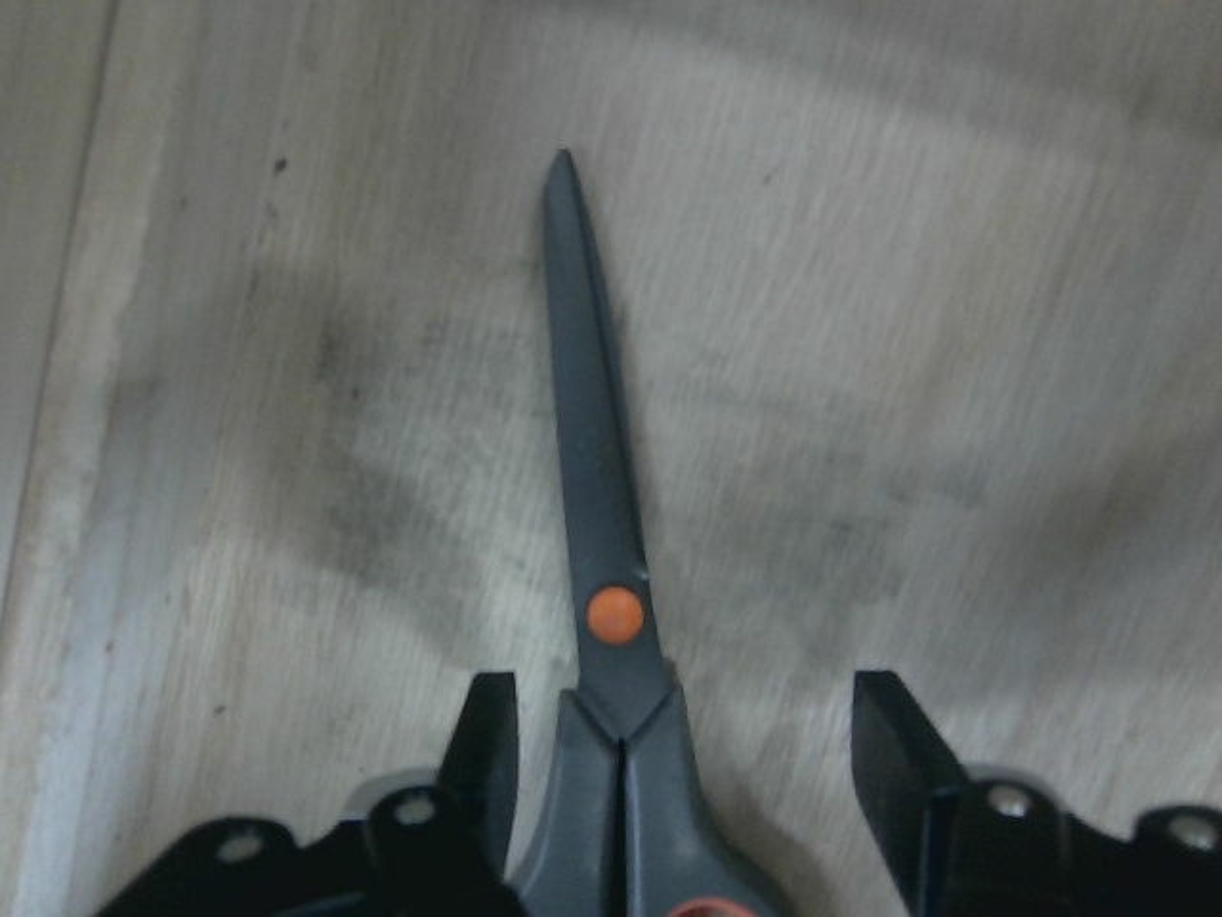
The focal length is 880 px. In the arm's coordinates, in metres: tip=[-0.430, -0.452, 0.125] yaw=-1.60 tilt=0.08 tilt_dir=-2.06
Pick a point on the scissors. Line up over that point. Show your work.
Scissors: pixel (625, 841)
Going straight down, the gripper lands at: (684, 778)
Offset right in the picture ≈ -0.012 m
Offset up in the picture ≈ -0.005 m
Picture right, in the arm's axes = (cos(yaw), sin(yaw)) = (cos(-1.60), sin(-1.60)) = (-0.029, -1.000)
Picture up, in the arm's axes = (-sin(yaw), cos(yaw)) = (1.000, -0.029)
Move = offset right × picture right + offset up × picture up = -0.012 × (-0.029, -1.000) + (-0.005) × (1.000, -0.029) = (-0.005, 0.012) m
New position = tip + move = (-0.430, -0.452) + (-0.005, 0.012) = (-0.435, -0.440) m
Length of the move = √((-0.005)² + 0.012²) = 0.013 m
Lined up before moving (within 0.02 m)? 0.013 < 0.02, so yes
